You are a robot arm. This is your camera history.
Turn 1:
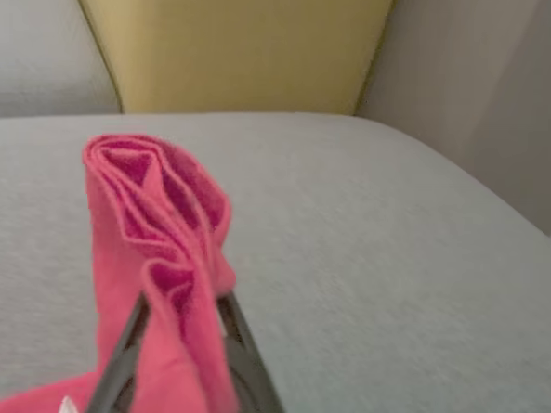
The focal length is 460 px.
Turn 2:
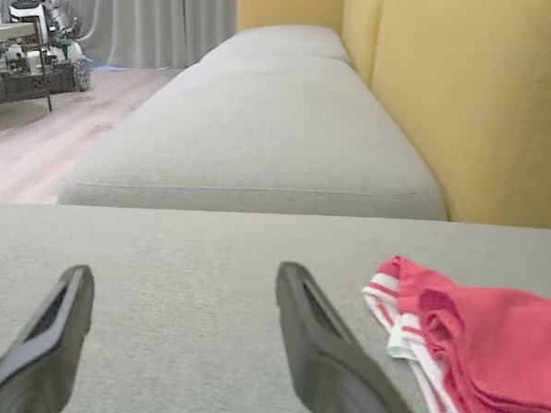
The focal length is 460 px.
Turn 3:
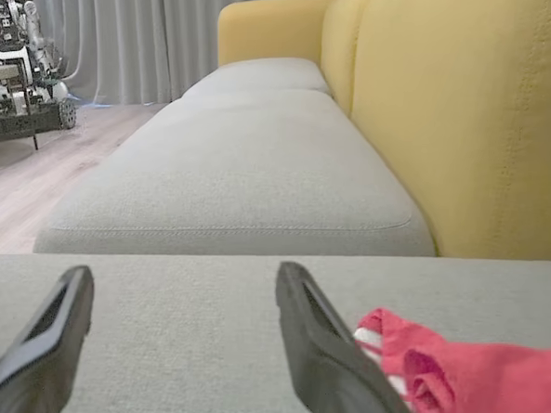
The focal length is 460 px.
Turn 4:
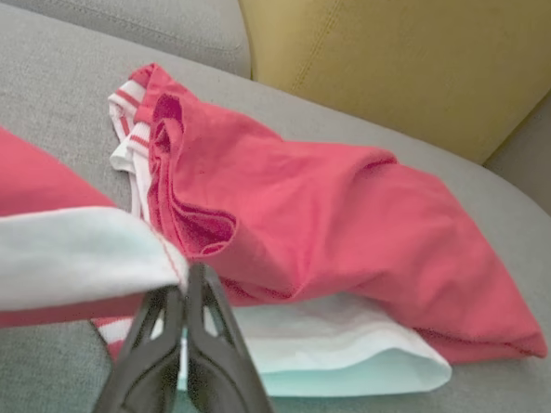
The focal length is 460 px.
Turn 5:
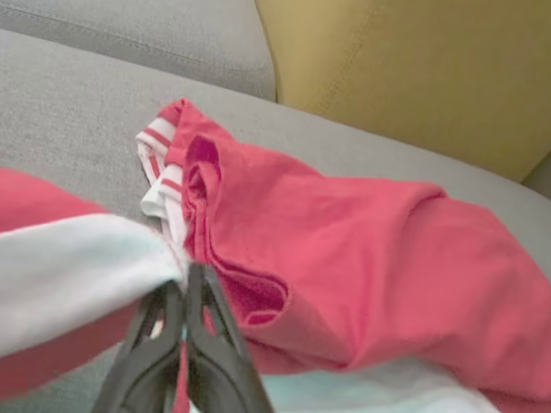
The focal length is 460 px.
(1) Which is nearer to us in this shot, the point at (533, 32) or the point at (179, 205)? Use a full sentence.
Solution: In the depth comparison of the point at (533, 32) and the point at (179, 205), the closer one is the point at (179, 205).
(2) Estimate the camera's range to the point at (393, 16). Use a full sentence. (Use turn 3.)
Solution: The point at (393, 16) is at a depth of 1.017 m.
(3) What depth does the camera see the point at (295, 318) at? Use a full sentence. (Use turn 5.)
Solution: The depth at the point at (295, 318) is 0.135 m.
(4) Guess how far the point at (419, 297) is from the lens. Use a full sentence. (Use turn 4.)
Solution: The camera sees the point at (419, 297) at a depth of 0.199 m.
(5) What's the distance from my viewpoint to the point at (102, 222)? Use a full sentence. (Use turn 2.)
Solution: From where the picture was taken, the point at (102, 222) is about 0.421 m away.
